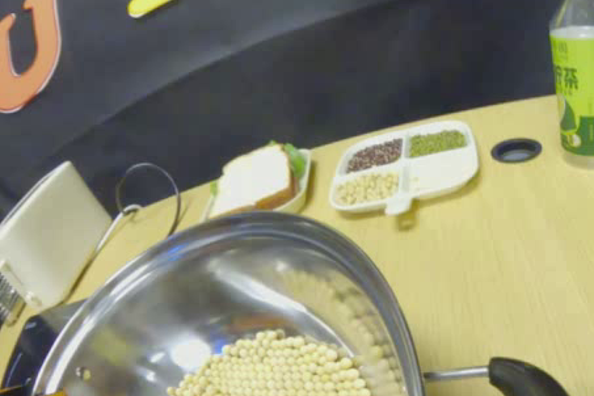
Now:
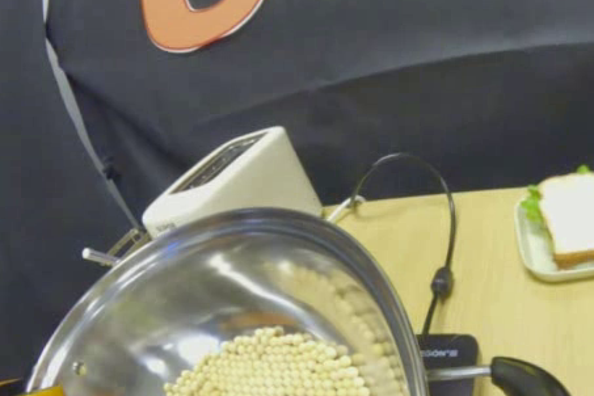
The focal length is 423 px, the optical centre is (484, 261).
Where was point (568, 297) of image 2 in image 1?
hidden
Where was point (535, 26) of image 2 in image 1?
[242, 30]
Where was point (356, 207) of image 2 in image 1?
[133, 214]
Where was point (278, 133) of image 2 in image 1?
[65, 167]
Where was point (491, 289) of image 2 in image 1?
hidden
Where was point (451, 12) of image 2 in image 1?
[181, 36]
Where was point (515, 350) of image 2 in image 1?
hidden
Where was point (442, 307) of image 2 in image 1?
hidden
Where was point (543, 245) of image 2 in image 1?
hidden
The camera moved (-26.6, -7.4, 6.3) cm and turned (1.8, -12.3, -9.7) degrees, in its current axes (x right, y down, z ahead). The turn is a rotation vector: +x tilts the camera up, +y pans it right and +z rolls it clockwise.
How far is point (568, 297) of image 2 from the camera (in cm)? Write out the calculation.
Match in image 1: hidden, so can't triangulate
Depth ≈ 38.5 cm
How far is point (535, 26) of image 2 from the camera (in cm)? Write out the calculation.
Match in image 1: (242, 30)
Lens distortion: too large to triangulate
Depth ≈ 50.6 cm
